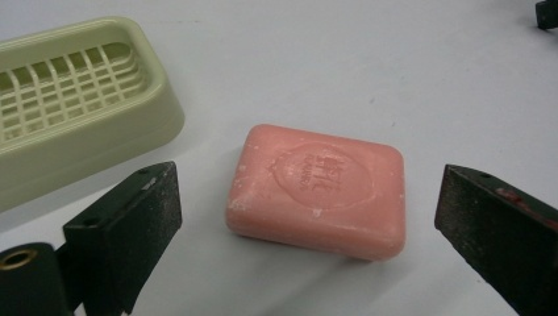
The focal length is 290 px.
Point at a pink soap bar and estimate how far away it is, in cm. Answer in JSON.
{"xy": [316, 195], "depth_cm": 12.0}
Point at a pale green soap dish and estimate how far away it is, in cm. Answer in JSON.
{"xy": [54, 74], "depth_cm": 16.8}
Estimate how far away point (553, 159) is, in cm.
16.9
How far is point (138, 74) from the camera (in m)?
0.169
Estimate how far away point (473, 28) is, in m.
0.242
